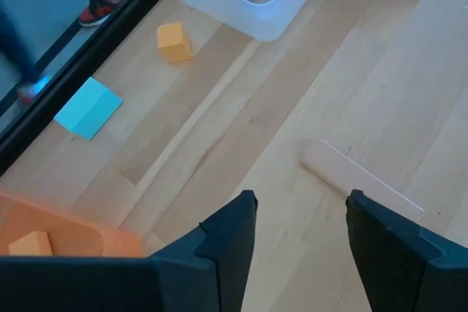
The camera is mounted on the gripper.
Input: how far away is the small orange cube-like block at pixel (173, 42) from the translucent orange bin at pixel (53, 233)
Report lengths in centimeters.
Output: 24.5
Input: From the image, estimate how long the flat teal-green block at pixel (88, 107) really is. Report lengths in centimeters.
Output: 6.1
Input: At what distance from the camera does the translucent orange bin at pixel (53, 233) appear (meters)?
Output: 0.297
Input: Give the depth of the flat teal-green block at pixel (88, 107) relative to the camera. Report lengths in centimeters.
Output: 30.4
